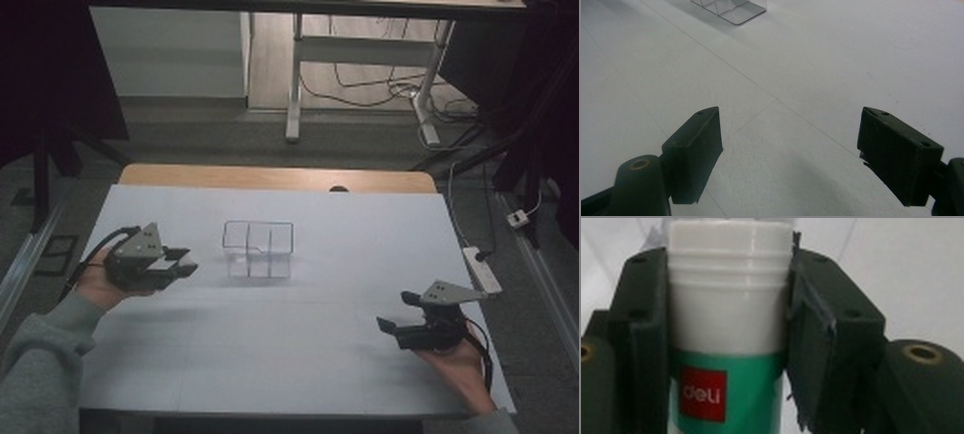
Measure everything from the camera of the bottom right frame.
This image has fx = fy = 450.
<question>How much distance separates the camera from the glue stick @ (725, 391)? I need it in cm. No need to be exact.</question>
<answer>Depth: 10 cm.</answer>
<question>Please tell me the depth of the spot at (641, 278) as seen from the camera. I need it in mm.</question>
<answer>The depth is 93 mm.</answer>
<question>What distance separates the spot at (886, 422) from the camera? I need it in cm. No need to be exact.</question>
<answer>The depth is 8 cm.</answer>
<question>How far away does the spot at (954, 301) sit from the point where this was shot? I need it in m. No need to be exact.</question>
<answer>0.24 m or so.</answer>
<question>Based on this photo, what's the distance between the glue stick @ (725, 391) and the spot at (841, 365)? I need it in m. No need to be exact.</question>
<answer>About 0.03 m apart.</answer>
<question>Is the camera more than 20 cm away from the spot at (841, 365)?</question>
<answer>No</answer>
